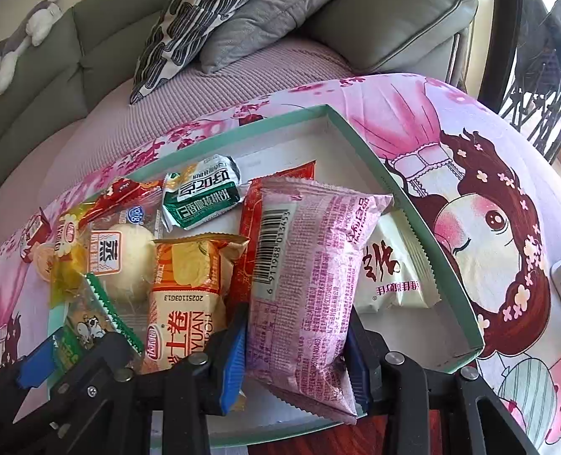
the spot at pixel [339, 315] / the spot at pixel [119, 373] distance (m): 0.082
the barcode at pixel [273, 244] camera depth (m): 0.102
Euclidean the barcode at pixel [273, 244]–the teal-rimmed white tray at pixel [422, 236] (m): 0.091
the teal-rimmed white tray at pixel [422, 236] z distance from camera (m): 0.133
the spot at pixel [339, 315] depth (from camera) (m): 0.088
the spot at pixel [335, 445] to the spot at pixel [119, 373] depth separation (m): 0.033
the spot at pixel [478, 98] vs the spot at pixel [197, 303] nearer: spot at pixel [197, 303]
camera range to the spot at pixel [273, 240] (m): 0.103
